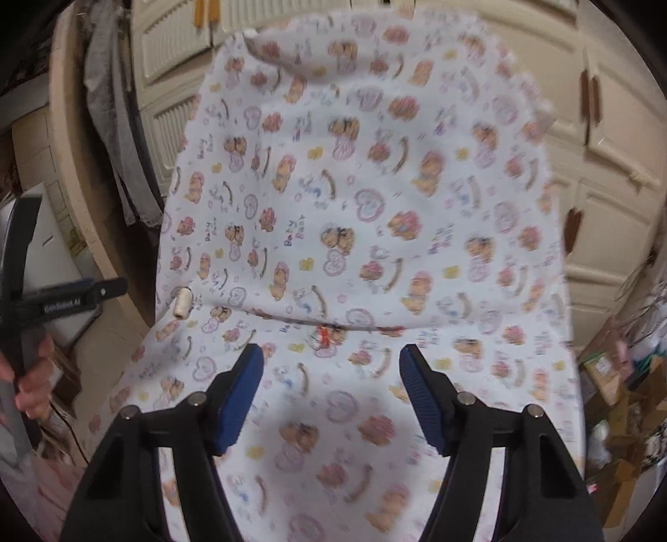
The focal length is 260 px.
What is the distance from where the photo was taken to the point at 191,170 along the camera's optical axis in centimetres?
31.0

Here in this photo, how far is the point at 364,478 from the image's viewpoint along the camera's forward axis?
16.9 cm

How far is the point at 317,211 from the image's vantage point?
0.904 ft

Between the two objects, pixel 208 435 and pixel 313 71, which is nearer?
pixel 208 435

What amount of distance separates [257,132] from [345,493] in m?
0.415

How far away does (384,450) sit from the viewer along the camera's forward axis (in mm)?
187

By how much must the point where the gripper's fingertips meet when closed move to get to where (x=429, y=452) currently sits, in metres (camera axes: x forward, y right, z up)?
(0.049, 0.086, -0.116)

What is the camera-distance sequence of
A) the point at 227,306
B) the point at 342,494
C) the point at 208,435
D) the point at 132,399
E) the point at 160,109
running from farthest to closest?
the point at 160,109, the point at 227,306, the point at 132,399, the point at 342,494, the point at 208,435

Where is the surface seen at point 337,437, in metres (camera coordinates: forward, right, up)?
(0.202, 0.005, -0.143)

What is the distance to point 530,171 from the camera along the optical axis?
8.27 inches

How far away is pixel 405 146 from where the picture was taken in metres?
0.234

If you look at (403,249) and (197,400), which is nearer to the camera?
(197,400)

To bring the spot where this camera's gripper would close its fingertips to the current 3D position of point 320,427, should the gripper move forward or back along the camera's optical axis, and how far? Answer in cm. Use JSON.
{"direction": "forward", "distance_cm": 8.2}

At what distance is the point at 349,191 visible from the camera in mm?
263

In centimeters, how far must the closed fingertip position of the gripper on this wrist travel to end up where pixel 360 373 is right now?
14.2

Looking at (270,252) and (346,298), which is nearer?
(346,298)

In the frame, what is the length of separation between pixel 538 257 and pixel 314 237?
0.281m

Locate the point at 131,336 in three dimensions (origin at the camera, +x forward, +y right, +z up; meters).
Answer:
(0.866, -0.894, -0.246)

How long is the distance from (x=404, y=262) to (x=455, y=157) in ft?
0.418

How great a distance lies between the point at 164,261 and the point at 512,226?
1.577ft

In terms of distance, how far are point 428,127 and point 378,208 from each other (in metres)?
0.107

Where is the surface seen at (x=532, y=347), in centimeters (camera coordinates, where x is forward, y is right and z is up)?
(24.1, 25.5, -8.4)

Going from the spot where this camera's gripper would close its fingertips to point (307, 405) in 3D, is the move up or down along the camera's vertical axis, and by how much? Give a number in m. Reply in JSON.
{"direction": "down", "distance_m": 0.086}

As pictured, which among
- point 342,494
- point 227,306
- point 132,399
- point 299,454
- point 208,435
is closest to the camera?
point 208,435

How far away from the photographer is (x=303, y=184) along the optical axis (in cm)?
27.8

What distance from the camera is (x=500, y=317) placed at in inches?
10.68

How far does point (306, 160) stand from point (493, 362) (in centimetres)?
32.0
